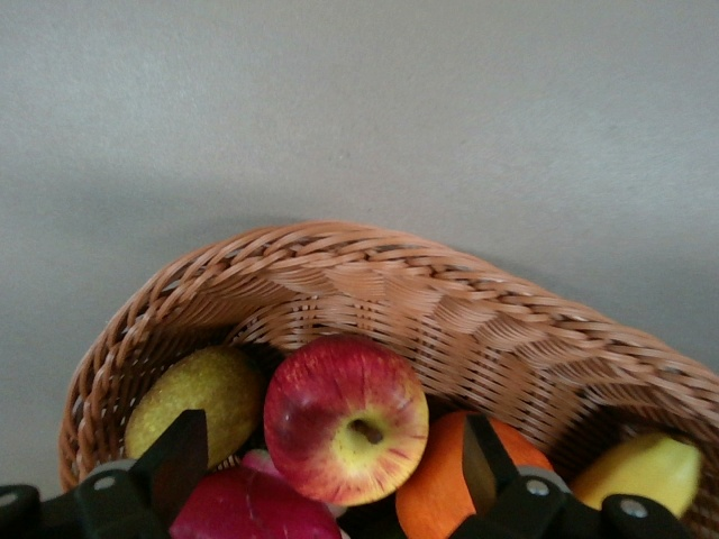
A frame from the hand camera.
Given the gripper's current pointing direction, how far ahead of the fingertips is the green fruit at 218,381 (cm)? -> It's 2.0 centimetres.
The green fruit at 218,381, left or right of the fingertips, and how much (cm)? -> 5.1 centimetres left or so.
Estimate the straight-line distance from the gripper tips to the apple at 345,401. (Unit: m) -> That's about 0.014 metres.
